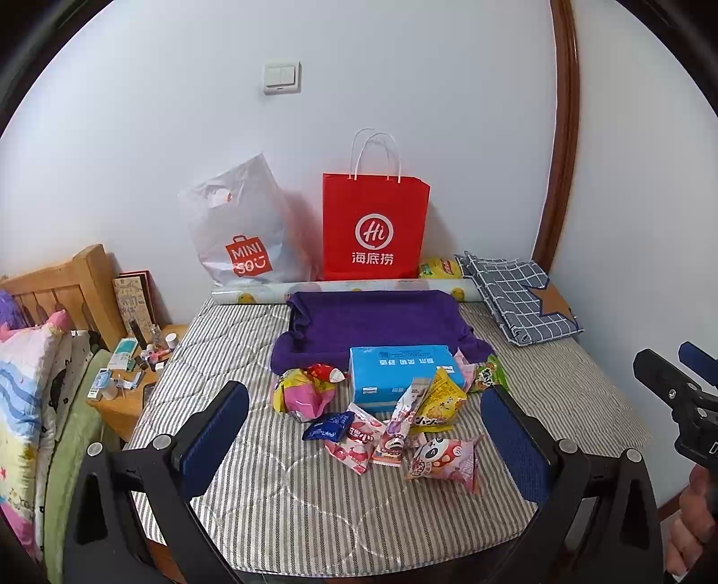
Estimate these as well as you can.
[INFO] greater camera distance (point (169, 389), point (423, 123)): Point (423, 123)
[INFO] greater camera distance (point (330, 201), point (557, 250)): Point (557, 250)
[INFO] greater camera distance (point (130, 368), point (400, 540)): Point (130, 368)
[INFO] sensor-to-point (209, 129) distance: 503 mm
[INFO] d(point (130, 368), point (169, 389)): 424 mm
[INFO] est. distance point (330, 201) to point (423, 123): 317 mm
